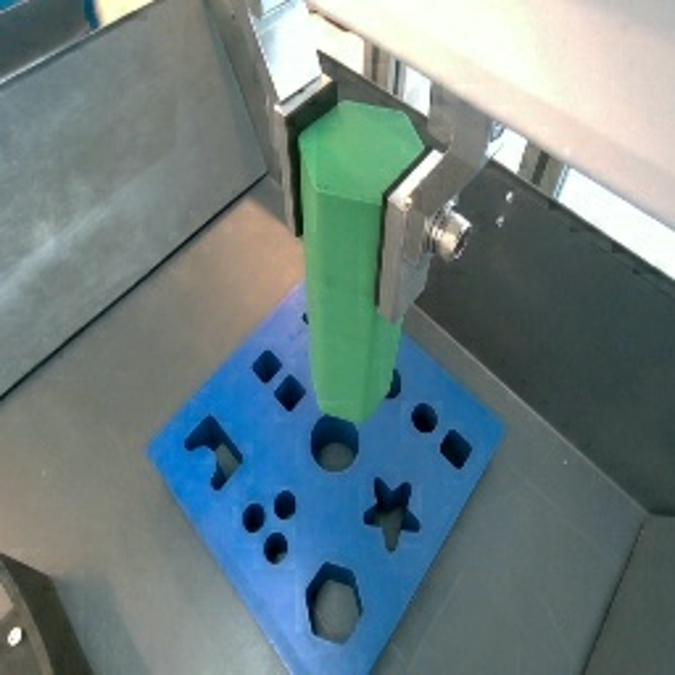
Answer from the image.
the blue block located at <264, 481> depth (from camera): 0.349 m.
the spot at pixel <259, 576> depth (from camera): 0.316 m.
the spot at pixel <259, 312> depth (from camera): 0.488 m.
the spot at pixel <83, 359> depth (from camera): 0.466 m.
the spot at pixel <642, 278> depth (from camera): 0.287 m.
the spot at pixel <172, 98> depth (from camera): 0.511 m.
